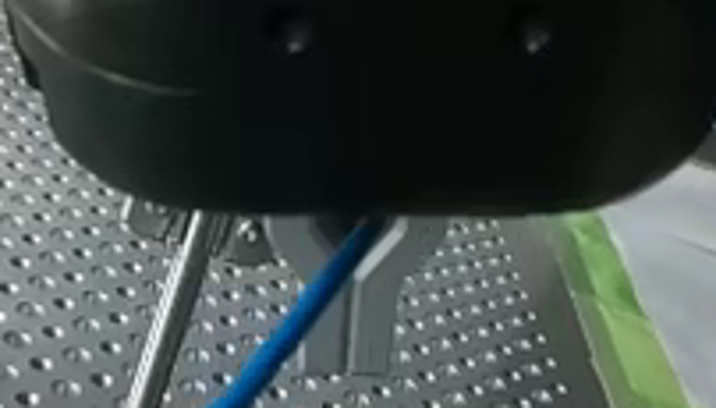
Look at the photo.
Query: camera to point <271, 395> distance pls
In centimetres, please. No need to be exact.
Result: 37 cm
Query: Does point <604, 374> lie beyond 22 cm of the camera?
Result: Yes
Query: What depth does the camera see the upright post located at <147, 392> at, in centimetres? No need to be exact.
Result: 23 cm
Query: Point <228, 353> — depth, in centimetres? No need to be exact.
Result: 39 cm
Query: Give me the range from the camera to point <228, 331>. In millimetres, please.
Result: 395 mm
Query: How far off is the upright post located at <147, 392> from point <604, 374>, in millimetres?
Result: 285 mm
